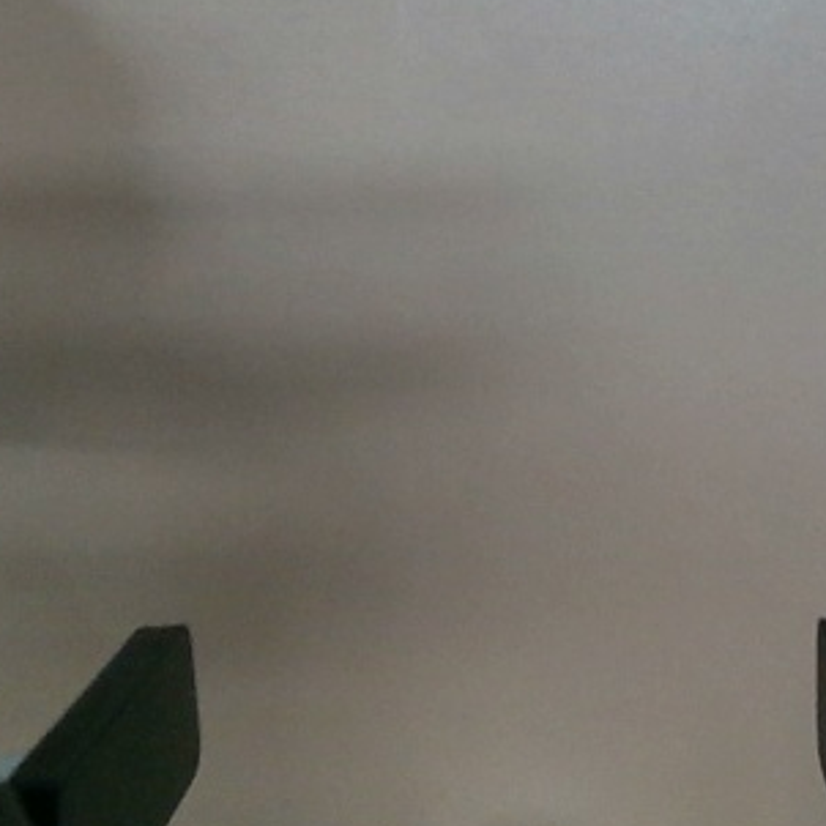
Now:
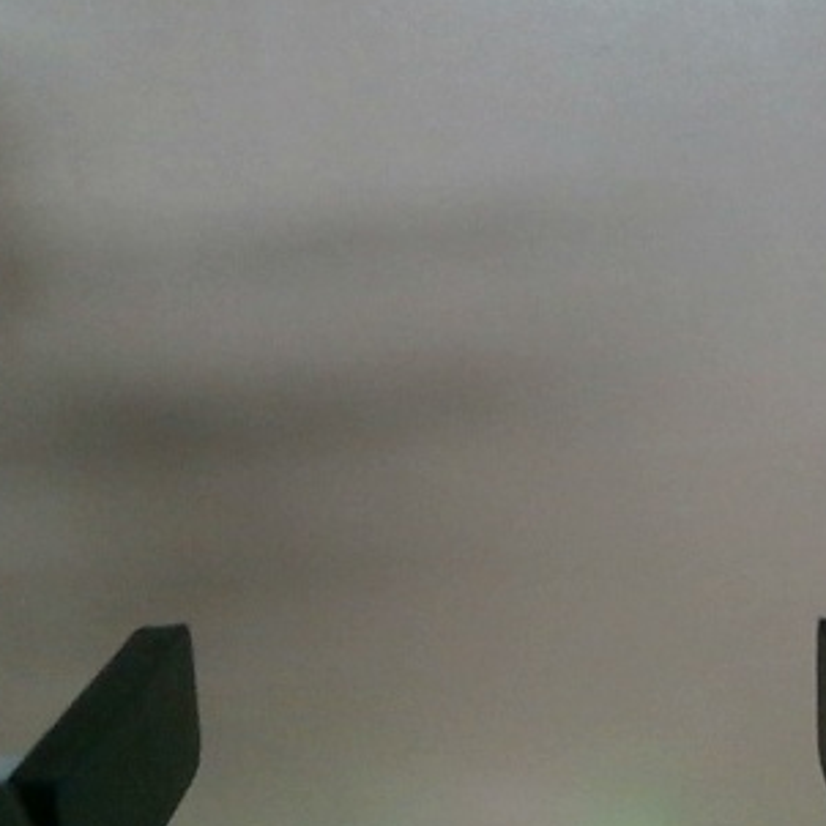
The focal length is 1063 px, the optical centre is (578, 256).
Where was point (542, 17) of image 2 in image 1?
[689, 2]
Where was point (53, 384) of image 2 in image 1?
[149, 335]
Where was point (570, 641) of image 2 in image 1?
[648, 633]
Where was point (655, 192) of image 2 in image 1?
[783, 189]
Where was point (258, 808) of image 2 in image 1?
[316, 779]
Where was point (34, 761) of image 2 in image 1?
on the gripper
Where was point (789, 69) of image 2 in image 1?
out of view
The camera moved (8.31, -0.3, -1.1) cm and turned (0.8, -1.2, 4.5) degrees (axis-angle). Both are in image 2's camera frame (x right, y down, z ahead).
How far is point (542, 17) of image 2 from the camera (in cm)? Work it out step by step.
Same point in image 1: (689, 2)
Lens distortion: small
Corrected for the turn = (689, 2) rotated by (-0.8, 1.2, -4.5) degrees = (691, 8)
Shift in x = 691 - 542 = 149 px
Pixels from centre = 691 - 578 = 113 px
Depth = (focal length * move right - pixels from centre * move ahead) / shift = (1063 * 8.31 - 113 * (-1.1)) / 149 = (8833.53 - (-124.3)) / 149 = 8957.83 / 149 = 60.1 cm
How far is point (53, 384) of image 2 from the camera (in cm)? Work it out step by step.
Same point in image 1: (149, 335)
Lens distortion: small
Corrected for the turn = (149, 335) rotated by (-0.8, 1.2, -4.5) degrees = (182, 382)
Shift in x = 182 - 53 = 129 px
Pixels from centre = 182 - 578 = -396 px
Depth = (focal length * move right - pixels from centre * move ahead) / shift = (1063 * 8.31 - (-396) * (-1.1)) / 129 = (8833.53 - 435.6) / 129 = 8397.93 / 129 = 65.1 cm
